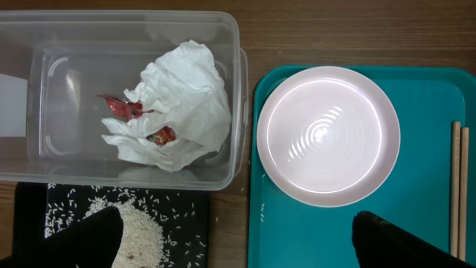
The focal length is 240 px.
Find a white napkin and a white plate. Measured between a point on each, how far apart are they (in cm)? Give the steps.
White napkin: pixel (179, 90), depth: about 32.4 cm
White plate: pixel (328, 134), depth: about 33.2 cm
Gap in the image plane: about 21.1 cm
Depth gap = 33.2 - 32.4 = 0.8 cm
Straight-line distance = sqrt(gap in the image plane^2 + depth gap^2) = sqrt(21.1^2 + 0.8^2) = 21.1 cm
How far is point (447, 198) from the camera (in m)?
0.33
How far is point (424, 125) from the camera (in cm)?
32.8
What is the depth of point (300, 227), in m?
0.34
